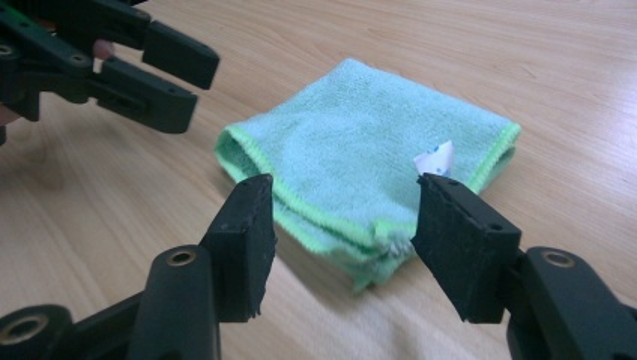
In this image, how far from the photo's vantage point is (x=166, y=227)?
176 mm

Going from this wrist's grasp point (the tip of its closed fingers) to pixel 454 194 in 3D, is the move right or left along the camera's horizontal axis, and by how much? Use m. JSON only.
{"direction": "right", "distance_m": 0.025}

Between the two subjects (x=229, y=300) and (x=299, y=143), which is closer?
(x=229, y=300)

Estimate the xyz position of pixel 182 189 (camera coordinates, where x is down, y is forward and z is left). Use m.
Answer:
(0.006, 0.194, 0.081)

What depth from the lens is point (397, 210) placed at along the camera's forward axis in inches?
5.77

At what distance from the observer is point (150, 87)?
141mm

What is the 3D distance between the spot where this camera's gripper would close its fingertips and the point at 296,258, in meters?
0.06

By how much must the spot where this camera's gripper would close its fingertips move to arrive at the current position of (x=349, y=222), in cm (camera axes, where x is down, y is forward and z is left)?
(1.2, 2.9, -0.5)

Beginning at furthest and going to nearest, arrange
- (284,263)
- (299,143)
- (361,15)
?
(361,15), (299,143), (284,263)

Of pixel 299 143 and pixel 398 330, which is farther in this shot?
pixel 299 143

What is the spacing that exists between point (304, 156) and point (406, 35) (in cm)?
20.4

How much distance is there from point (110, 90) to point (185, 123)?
3.3 centimetres

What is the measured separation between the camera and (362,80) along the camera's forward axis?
0.20 meters

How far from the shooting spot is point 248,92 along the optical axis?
0.859 ft

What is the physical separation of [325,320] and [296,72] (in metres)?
0.21

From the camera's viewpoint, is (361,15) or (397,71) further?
(361,15)

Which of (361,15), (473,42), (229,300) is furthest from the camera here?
(361,15)

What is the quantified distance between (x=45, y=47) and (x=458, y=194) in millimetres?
158

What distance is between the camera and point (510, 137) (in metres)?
0.15

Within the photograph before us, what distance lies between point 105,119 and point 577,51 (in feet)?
1.25

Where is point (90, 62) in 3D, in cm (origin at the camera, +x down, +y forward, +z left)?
(-4.8, 13.2, 9.3)

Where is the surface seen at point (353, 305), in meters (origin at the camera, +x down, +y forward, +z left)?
(0.053, 0.138, -0.015)

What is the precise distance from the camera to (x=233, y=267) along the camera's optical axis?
6.7 centimetres

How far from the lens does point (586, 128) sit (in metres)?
0.20

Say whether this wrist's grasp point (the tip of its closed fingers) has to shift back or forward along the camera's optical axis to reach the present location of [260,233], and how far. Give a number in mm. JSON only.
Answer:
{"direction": "back", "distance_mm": 35}

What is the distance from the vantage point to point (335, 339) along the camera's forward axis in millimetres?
130

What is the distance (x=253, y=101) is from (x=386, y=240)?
16.8cm
